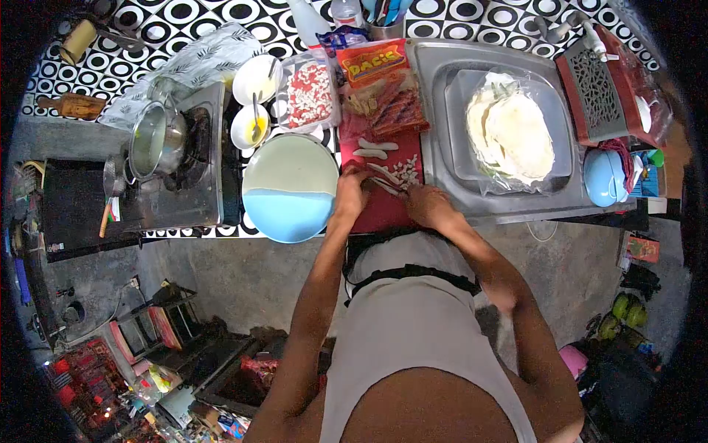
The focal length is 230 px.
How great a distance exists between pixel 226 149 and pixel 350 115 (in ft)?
1.153

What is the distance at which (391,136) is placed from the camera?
0.482m

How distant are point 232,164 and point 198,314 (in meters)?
1.676

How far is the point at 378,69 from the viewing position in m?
0.398

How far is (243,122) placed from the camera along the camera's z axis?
50.7 centimetres

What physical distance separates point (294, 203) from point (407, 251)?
28.8 centimetres

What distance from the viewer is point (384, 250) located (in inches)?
17.78

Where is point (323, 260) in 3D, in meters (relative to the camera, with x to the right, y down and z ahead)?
(-0.052, 0.082, 0.400)

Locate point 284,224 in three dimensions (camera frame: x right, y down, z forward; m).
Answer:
(-0.167, 0.024, 0.543)

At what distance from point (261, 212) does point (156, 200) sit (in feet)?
1.215

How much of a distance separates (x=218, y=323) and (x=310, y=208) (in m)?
1.724

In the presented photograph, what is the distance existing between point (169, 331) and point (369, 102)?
1.971 m

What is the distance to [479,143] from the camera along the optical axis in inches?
16.15

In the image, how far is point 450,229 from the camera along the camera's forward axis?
35.4 cm

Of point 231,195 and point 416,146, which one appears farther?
point 231,195

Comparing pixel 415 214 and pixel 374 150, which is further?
pixel 374 150

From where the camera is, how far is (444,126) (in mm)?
571

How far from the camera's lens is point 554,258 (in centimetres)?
109.9

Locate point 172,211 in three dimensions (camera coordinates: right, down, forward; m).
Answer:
(-0.512, -0.009, 0.493)

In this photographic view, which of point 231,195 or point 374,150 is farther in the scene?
point 231,195

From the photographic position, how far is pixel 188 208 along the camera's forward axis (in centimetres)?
48.1
